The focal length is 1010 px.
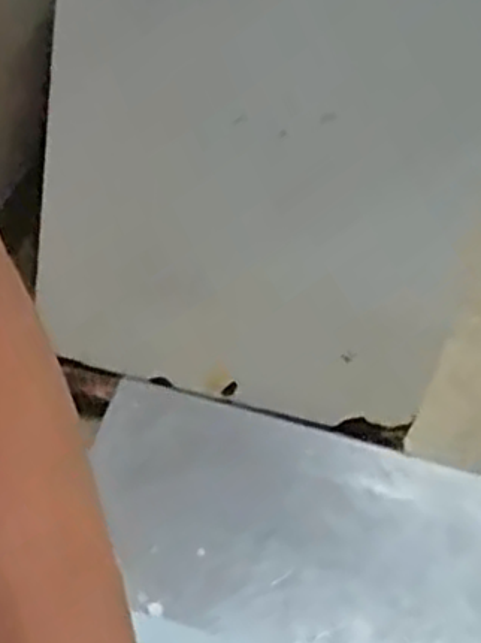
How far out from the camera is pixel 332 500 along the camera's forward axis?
0.621 m

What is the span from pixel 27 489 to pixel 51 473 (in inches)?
0.46

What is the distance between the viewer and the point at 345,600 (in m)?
0.576

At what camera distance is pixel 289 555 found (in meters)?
0.587

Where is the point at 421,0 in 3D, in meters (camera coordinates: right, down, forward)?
(0.230, -0.409, 1.328)

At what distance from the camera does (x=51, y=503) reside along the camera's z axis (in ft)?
1.195

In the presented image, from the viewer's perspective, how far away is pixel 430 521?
2.078 feet

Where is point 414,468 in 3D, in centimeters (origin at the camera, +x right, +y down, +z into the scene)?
(11.1, 9.5, 66.6)

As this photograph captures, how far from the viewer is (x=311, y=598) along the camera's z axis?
565 millimetres

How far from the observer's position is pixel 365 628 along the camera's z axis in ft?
1.852

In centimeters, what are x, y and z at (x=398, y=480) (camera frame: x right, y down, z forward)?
(9.8, 10.1, 65.1)

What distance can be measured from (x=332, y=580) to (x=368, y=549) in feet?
0.117

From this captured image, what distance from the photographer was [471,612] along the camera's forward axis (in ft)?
1.930

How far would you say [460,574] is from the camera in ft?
1.981
